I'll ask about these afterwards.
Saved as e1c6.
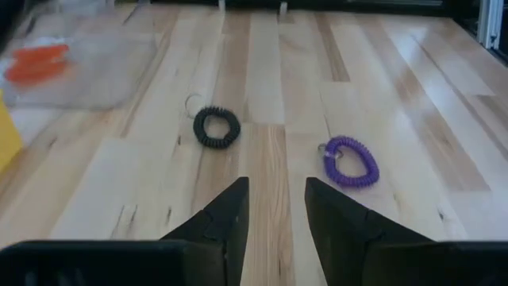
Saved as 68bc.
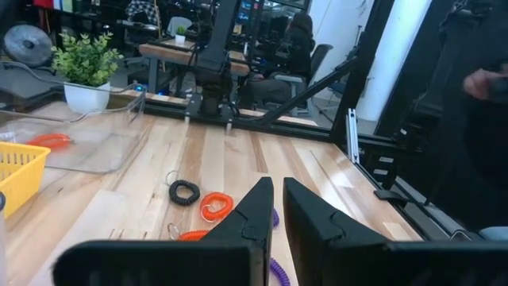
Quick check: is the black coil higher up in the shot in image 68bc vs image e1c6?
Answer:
no
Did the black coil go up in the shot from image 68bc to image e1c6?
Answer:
yes
